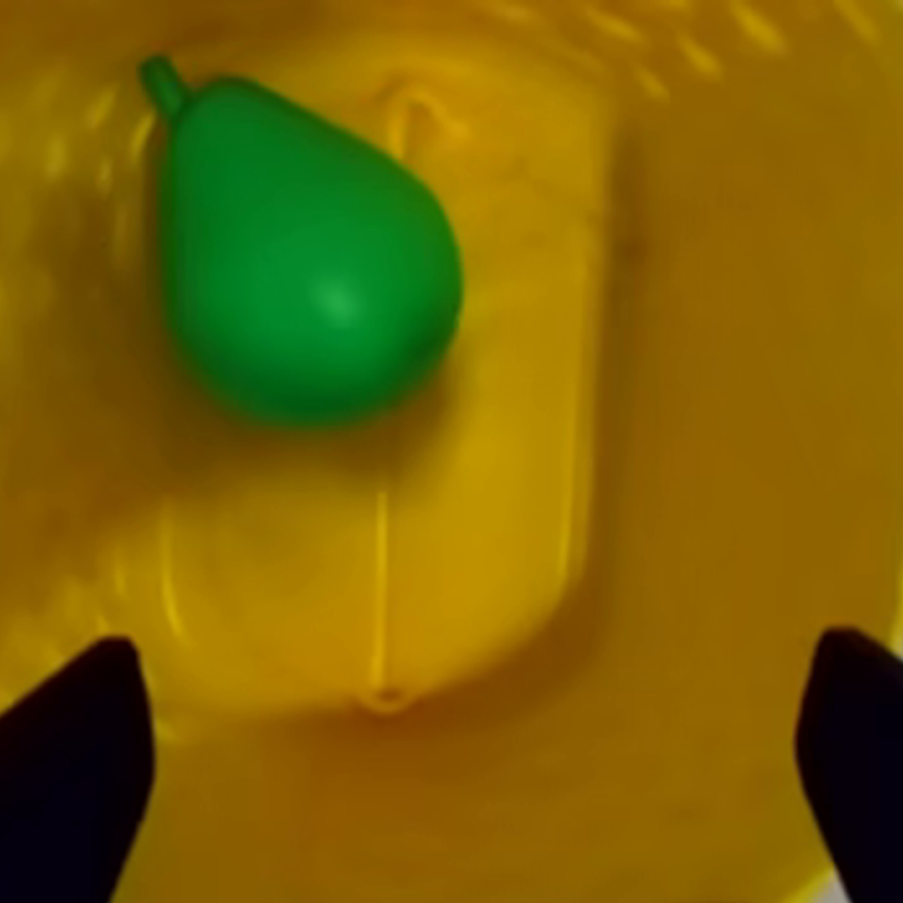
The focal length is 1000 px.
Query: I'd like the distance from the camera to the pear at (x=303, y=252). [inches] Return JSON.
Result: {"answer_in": 7.4}
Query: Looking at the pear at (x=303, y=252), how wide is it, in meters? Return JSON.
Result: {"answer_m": 0.062}
